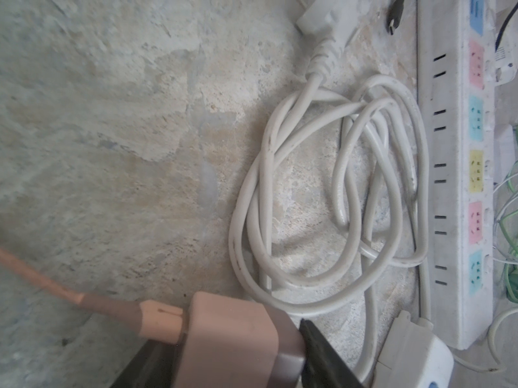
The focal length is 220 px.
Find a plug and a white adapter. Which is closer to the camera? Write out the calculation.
Plug: pixel (328, 20), depth ~ 11.8 cm
White adapter: pixel (415, 361), depth ~ 16.3 cm
Compare the depths: 11.8 < 16.3
Answer: plug
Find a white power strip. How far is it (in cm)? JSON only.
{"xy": [456, 25], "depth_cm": 17.5}
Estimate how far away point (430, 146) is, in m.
0.186
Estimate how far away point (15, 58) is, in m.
0.072
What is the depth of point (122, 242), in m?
0.089
